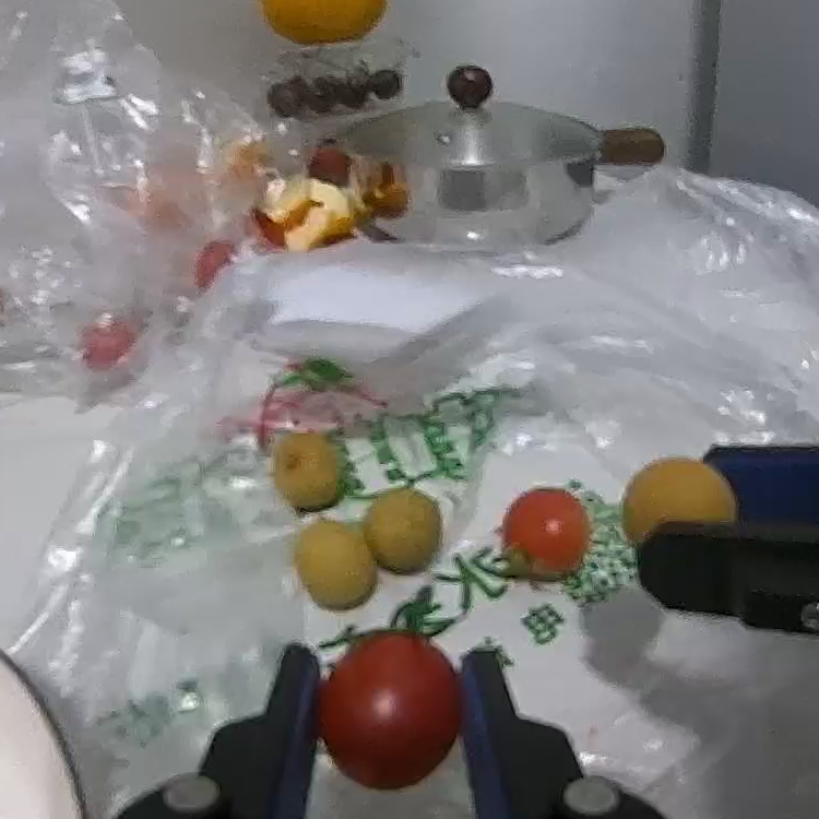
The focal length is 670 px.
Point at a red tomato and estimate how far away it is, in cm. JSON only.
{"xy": [390, 713], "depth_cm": 10.5}
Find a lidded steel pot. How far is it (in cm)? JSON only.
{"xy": [488, 170], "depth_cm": 33.3}
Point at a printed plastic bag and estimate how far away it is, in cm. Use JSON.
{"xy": [434, 454], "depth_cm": 25.4}
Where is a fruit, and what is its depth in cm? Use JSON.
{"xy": [676, 498], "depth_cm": 12.6}
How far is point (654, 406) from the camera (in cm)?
24.3
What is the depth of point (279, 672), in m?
0.111
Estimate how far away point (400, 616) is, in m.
0.203
